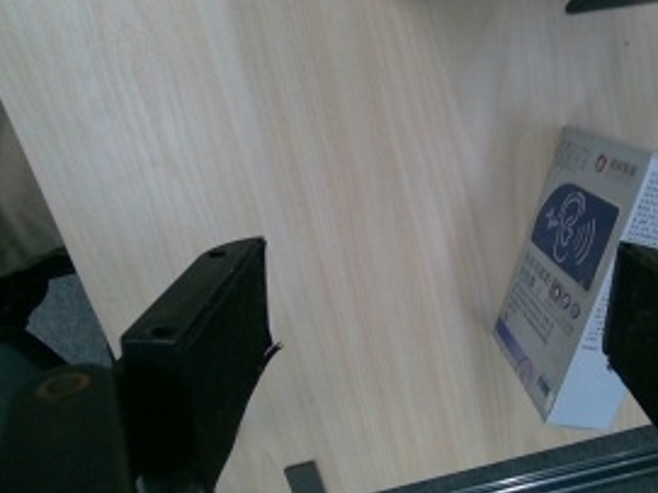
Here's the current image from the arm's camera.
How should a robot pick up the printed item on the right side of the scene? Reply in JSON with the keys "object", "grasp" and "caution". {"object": "white and grey printed box with a dark blue panel", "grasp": "close the fingers on two opposite sides of the box", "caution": "grip gently, since it looks like thin cardboard that could crush"}
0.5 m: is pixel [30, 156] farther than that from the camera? No.
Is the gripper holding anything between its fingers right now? No, nothing is held
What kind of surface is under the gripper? A light wood-grain tabletop
